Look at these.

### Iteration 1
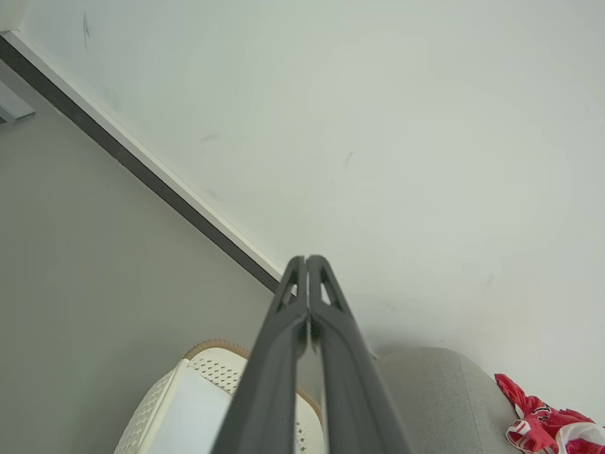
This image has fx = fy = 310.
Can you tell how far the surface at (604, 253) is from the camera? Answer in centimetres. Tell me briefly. Depth: 60.9 cm.

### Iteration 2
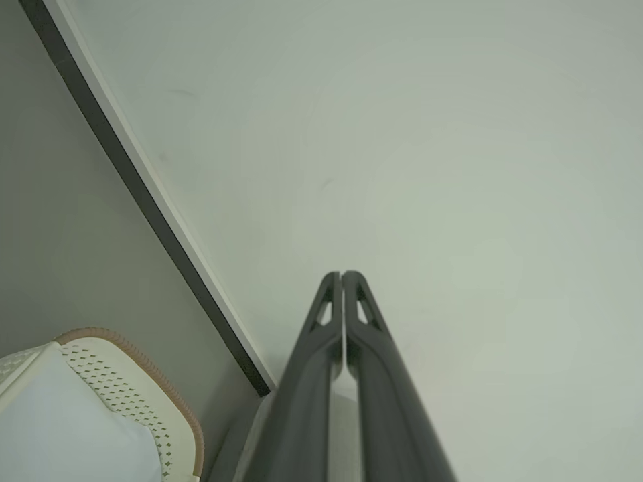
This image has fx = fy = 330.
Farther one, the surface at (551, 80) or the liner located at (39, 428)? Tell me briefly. The surface at (551, 80), it's more distant.
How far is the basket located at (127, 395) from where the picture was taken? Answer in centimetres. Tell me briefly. 45.2 cm, roughly.
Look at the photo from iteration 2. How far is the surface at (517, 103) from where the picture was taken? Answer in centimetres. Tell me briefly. 48.1 cm, roughly.
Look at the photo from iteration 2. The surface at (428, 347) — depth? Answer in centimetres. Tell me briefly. Somewhere near 74.7 cm.

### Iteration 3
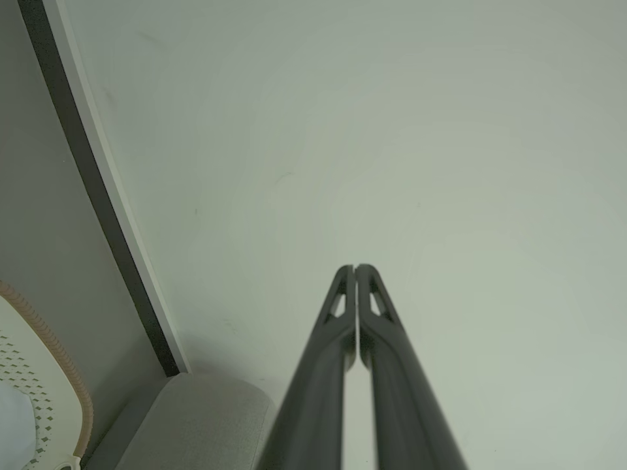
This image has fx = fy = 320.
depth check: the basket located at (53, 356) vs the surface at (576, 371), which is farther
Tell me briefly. It's the surface at (576, 371).
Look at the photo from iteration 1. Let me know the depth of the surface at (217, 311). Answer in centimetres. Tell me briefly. 64.7 cm or so.
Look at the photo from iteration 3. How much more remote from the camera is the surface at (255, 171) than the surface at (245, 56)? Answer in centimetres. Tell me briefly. My estimate is 8.4 cm.
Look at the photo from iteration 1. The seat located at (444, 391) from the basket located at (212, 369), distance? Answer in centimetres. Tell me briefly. It comes to 44.6 cm.
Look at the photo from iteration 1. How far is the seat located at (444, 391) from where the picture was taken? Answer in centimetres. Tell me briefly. Roughly 58.1 cm.
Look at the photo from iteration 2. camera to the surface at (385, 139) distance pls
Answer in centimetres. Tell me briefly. Approximately 53.7 cm.
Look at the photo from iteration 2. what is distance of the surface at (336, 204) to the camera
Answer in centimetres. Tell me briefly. Roughly 60.6 cm.
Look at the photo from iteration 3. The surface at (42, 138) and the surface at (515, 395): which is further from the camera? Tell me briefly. The surface at (515, 395), it's more distant.
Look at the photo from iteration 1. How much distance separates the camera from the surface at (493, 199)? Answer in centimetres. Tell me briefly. It's about 58.8 cm away.
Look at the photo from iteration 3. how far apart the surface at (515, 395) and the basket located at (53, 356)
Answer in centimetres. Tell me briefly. Around 98.6 cm, point to point.
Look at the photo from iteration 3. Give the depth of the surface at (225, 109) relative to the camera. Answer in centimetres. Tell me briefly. 53.9 cm.
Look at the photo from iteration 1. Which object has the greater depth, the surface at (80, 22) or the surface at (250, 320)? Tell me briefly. The surface at (250, 320) is further away.
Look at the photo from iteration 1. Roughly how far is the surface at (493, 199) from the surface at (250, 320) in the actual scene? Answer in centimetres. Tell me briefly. Estimated: 56.8 cm.
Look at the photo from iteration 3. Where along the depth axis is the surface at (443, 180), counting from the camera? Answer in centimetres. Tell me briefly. I'd estimate 54.7 cm.
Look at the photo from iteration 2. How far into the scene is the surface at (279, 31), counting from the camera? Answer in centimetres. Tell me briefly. 48.5 cm from the camera.
